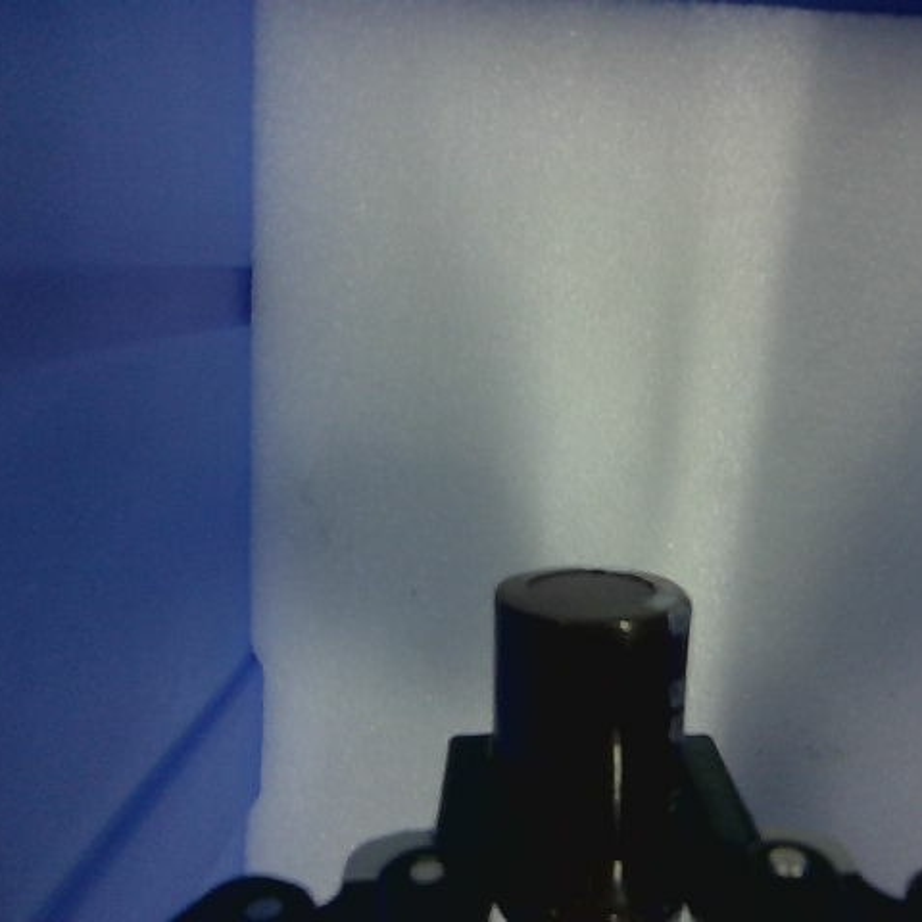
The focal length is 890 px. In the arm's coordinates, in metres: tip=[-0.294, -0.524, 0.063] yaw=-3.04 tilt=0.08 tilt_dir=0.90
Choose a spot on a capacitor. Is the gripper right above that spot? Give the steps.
Capacitor: pixel (590, 730)
Going straight down, the gripper lands at: (577, 670)
Offset right in the picture: about 0.001 m
Offset up in the picture: about 0.029 m (measured in the arm's xy plane; from this camera angle, the point appears below the landing spot)
Picture right, in the arm's axes = (cos(yaw), sin(yaw)) = (cos(-3.04), sin(-3.04)) = (-0.995, -0.101)
Picture up, in the arm's axes = (-sin(yaw), cos(yaw)) = (0.101, -0.995)
Move = offset right * picture right + offset up * picture up = 0.001 * (-0.995, -0.101) + 0.029 * (0.101, -0.995) = (0.002, -0.029) m
New position = tip + move = (-0.294, -0.524) + (0.002, -0.029) = (-0.292, -0.553) m
Distance to move = sqrt(0.002^2 + (-0.029)^2) = 0.029 m
Lined up (within 0.02 m)? 0.029 >= 0.02, so no
